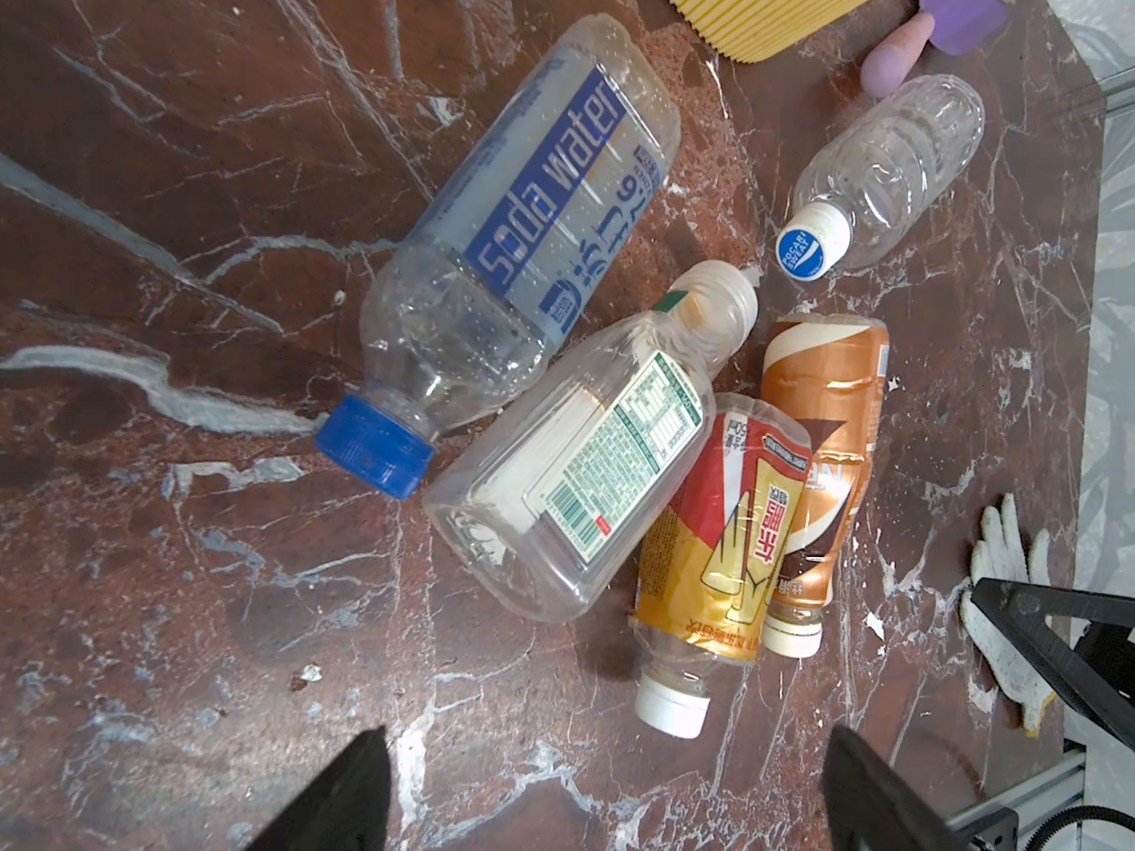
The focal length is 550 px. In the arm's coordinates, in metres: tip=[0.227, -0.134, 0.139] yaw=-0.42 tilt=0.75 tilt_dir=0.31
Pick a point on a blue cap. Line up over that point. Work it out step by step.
Blue cap: at (377, 445)
Where the gripper would land: (392, 600)
Offset right in the image ≈ -0.015 m
Offset up in the image ≈ 0.051 m
Image right, in the arm's axes = (cos(yaw), sin(yaw)) = (cos(-0.42), sin(-0.42)) = (0.913, -0.408)
Image up, in the arm's axes = (-sin(yaw), cos(yaw)) = (0.408, 0.913)
Move = offset right × image right + offset up × image up = -0.015 × (0.913, -0.408) + 0.051 × (0.408, 0.913) = (0.007, 0.053) m
Target = tip + move = (0.227, -0.134) + (0.007, 0.053) = (0.234, -0.081) m
Distance to move = √(0.007² + 0.053²) = 0.053 m
Already lined up (within 0.02 m)? 0.053 ≥ 0.02, so no
